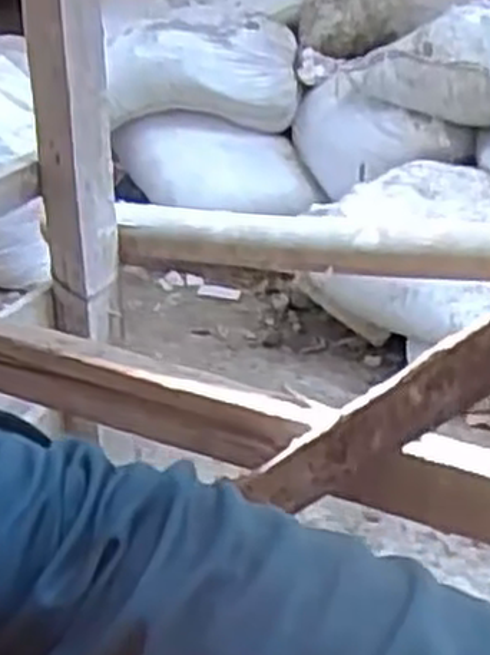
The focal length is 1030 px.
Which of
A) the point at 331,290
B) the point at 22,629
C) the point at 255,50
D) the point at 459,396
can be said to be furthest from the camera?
the point at 255,50

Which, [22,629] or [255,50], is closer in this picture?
[22,629]

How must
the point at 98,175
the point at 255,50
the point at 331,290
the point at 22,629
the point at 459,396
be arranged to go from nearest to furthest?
1. the point at 22,629
2. the point at 459,396
3. the point at 98,175
4. the point at 331,290
5. the point at 255,50

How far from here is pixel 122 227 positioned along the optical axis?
42.89 inches

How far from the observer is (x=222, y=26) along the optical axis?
1941 millimetres

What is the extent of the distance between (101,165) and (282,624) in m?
0.787

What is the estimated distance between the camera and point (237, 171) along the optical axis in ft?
6.404

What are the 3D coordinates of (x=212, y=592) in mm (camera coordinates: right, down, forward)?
(-10, 77, 302)

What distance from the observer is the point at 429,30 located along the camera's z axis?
1727mm

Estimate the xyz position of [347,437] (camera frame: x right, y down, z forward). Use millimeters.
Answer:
(49, 53, 505)

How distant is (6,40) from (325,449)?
210.1 cm

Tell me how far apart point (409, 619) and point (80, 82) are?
2.643 feet

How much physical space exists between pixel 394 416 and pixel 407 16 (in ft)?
5.482

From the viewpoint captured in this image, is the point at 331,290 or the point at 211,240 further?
the point at 331,290

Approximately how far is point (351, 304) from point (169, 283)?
41.4 cm

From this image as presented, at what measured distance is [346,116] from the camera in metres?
1.940

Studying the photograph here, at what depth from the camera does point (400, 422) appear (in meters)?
0.490

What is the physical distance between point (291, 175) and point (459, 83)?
385 mm

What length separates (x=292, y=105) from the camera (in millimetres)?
2049

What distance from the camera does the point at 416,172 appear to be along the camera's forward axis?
167.1cm

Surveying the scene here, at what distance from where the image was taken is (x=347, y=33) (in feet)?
6.691

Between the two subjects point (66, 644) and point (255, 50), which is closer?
point (66, 644)

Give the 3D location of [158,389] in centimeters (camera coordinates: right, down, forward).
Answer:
(-4.8, 3.4, 56.3)
